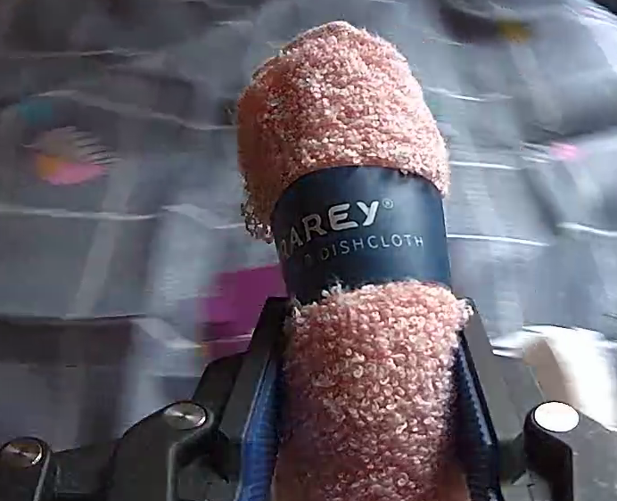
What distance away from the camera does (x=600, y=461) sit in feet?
0.21

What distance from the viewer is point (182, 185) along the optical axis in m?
0.41

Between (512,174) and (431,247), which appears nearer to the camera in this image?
(431,247)

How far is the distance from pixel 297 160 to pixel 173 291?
0.821ft

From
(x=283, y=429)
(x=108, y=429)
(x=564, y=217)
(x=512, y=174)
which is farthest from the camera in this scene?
(x=512, y=174)

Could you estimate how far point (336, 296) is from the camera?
0.10 metres

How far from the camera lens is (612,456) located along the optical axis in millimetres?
66

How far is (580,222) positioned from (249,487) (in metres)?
0.41

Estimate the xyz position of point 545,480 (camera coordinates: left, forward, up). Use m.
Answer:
(-0.033, 0.070, -0.035)

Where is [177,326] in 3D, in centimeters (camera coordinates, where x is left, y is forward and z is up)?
(8.2, 33.7, -4.9)

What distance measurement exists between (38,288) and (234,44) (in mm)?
277

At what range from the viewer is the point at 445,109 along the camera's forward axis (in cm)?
53.1

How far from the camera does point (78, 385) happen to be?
0.30 meters

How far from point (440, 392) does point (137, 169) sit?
1.223 feet

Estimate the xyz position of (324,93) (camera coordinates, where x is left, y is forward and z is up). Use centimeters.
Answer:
(-0.3, 11.9, 3.5)

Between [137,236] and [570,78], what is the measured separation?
1.544ft

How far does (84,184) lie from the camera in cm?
40.5

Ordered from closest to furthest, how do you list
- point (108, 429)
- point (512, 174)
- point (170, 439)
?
point (170, 439), point (108, 429), point (512, 174)

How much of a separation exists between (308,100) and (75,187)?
0.34m

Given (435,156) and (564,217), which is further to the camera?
(564,217)

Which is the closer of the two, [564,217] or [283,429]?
[283,429]

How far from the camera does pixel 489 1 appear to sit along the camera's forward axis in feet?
2.08

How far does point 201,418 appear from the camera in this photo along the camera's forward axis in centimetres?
8.2
